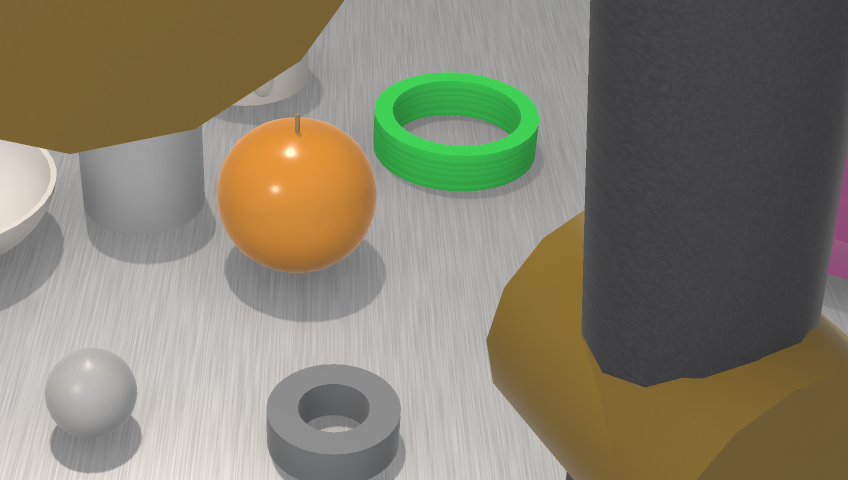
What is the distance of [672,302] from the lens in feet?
1.33

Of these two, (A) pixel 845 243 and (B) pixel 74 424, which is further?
(A) pixel 845 243

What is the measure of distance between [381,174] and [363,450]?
0.25 m

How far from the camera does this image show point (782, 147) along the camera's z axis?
37.1 centimetres

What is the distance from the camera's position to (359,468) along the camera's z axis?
2.036ft

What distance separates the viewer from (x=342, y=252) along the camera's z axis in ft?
2.38

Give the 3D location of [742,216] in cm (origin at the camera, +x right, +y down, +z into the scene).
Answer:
(8.5, -0.6, 38.4)

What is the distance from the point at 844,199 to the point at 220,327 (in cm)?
36.9

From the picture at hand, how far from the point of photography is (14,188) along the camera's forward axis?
2.549 ft

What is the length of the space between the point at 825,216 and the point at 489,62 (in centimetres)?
56.4

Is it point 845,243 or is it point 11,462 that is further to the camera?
point 845,243

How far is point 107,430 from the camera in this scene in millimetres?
626

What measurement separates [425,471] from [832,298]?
256 millimetres

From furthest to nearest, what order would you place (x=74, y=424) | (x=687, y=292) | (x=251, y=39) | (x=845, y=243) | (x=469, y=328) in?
(x=845, y=243)
(x=469, y=328)
(x=74, y=424)
(x=687, y=292)
(x=251, y=39)

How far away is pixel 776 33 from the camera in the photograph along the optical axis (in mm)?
350

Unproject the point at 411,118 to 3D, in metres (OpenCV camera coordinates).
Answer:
(-0.008, -0.075, 0.880)

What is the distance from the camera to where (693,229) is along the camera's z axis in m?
0.39

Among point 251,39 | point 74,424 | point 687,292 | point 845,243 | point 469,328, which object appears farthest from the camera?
point 845,243

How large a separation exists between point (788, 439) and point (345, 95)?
53.0 cm

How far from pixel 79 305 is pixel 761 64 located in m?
0.45

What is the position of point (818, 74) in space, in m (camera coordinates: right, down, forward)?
(0.100, -0.042, 0.362)

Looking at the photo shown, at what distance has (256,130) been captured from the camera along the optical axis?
0.73 metres
